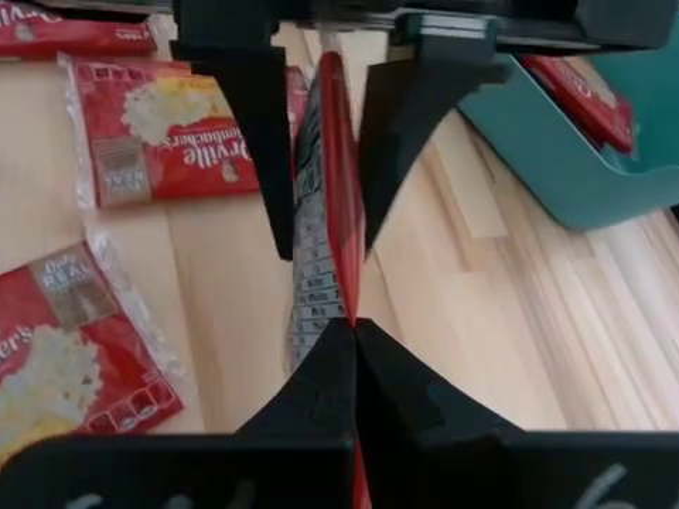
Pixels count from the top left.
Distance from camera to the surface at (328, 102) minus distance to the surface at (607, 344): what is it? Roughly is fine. Approximately -269 millimeters.
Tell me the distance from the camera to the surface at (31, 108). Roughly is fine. Approximately 267 millimeters.
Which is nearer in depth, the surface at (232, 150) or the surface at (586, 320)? The surface at (232, 150).
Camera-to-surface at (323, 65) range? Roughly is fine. Approximately 124 millimeters.
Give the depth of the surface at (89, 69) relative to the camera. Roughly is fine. Approximately 278 millimeters.
